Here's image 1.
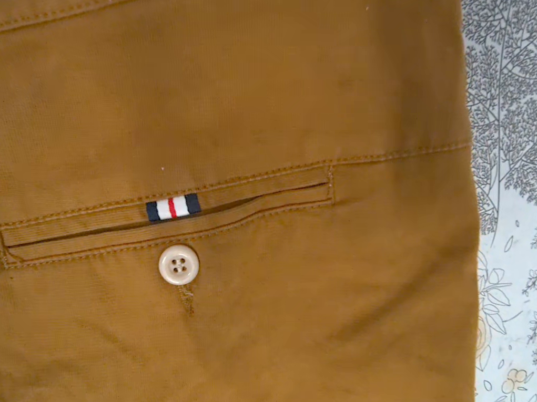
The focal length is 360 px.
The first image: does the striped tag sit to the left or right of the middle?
left

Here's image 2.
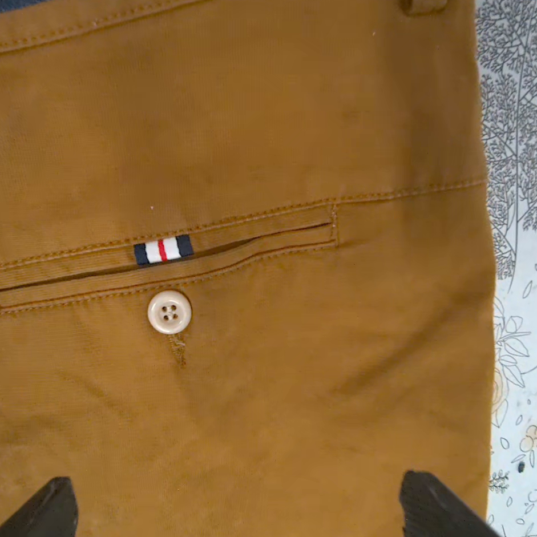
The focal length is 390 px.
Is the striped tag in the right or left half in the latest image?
left

